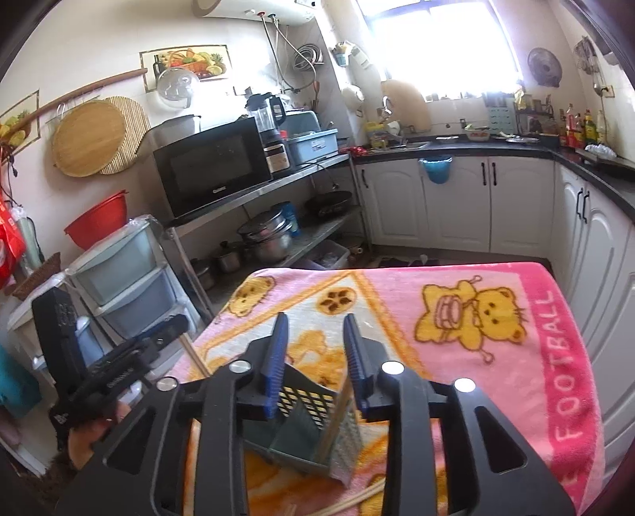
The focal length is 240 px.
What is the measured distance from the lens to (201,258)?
3.736 ft

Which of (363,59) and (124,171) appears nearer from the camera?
(124,171)

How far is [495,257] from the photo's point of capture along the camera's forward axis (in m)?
1.19

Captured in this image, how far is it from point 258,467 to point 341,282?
1.428 ft

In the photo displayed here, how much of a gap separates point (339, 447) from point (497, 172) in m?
1.37

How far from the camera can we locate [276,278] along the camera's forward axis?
26.12 inches

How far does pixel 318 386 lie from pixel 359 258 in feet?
4.15

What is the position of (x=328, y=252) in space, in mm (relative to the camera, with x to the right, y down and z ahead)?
(75, -51, 1386)

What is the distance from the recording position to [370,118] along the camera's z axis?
1.69 metres

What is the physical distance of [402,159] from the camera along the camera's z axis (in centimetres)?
126.5

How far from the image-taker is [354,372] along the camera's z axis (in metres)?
0.08

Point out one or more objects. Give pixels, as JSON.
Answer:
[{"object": "blanket", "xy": [565, 381]}]

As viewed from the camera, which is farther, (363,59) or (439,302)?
(363,59)

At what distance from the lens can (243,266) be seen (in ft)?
3.81

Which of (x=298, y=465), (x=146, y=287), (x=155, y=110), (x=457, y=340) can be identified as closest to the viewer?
(x=298, y=465)

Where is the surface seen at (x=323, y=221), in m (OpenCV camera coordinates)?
(0.050, -0.234, 1.433)

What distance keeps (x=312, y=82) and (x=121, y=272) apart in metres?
1.69

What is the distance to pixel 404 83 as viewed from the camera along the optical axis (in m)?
1.40
